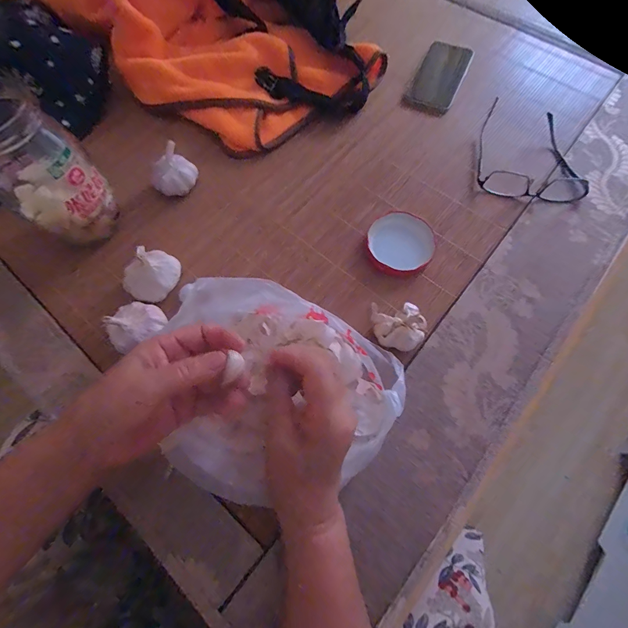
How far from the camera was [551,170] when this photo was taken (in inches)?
17.82

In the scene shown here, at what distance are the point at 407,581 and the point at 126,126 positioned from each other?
25.98 inches

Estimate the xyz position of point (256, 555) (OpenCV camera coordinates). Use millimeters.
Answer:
(-51, 214, 291)

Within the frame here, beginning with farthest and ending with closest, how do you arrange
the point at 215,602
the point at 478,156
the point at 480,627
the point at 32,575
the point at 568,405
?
the point at 568,405
the point at 478,156
the point at 480,627
the point at 32,575
the point at 215,602

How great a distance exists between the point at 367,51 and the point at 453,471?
1.957ft

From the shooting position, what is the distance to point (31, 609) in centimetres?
32.1

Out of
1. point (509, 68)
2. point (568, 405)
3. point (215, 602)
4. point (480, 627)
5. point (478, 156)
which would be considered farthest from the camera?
point (568, 405)

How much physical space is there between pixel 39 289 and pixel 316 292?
33.6cm

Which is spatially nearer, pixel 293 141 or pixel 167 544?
pixel 167 544

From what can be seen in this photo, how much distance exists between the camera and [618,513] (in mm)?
679

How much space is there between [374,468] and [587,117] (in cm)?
59.1

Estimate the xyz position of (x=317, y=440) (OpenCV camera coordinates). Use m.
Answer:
(0.003, 0.087, 0.225)

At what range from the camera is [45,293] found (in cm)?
39.5

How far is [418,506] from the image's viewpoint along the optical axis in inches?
11.85

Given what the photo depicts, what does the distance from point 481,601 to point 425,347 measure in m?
0.33

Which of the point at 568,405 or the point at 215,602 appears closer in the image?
the point at 215,602

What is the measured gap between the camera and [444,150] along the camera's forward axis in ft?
1.55

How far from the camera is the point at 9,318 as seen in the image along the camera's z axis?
383 mm

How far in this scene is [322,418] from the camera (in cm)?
22.4

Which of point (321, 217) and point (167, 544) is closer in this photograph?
point (167, 544)

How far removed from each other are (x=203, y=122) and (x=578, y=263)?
527 millimetres

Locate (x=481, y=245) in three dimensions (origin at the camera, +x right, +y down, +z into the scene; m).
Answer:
(0.208, -0.085, 0.408)

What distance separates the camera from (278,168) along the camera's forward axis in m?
0.46
